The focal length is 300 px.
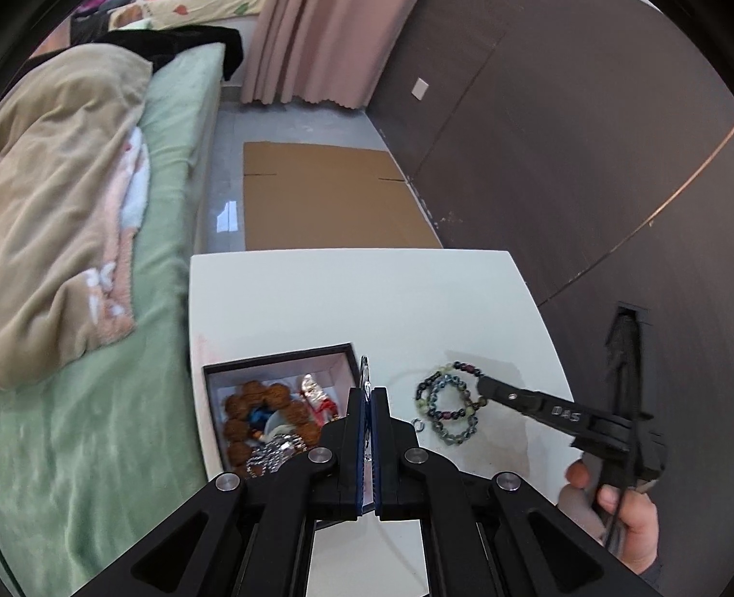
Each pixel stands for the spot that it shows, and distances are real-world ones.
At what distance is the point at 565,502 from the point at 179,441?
30.6cm

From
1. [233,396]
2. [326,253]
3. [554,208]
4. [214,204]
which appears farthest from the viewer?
[214,204]

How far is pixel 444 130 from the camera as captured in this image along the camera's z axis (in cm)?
98.9

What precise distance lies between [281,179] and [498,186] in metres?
0.752

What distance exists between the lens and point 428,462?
72 millimetres

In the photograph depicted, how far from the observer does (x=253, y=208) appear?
0.897 m

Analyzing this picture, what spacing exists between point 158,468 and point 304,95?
1643 mm

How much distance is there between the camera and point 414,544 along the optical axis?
189 millimetres

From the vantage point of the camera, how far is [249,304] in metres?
0.257

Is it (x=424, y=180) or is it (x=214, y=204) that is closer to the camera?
(x=214, y=204)

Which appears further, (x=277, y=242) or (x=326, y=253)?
(x=277, y=242)

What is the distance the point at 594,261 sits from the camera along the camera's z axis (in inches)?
22.34

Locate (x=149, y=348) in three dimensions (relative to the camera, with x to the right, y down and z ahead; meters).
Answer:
(-0.190, 0.040, 0.207)

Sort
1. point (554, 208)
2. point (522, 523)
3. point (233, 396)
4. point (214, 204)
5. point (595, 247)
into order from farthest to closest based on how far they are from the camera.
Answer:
point (214, 204) > point (554, 208) > point (595, 247) > point (233, 396) > point (522, 523)

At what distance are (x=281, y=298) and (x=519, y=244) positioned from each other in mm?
752

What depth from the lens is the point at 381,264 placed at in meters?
0.335

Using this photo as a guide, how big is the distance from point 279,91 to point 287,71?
140 mm

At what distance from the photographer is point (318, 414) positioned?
20.5 centimetres

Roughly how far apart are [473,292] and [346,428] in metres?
0.310

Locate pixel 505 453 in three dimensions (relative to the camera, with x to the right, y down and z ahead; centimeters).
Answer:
(15.0, 16.4, 26.3)

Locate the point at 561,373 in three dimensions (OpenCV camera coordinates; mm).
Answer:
(279, 101, 349)

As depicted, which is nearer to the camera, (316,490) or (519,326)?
(316,490)

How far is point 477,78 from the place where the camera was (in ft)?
2.569
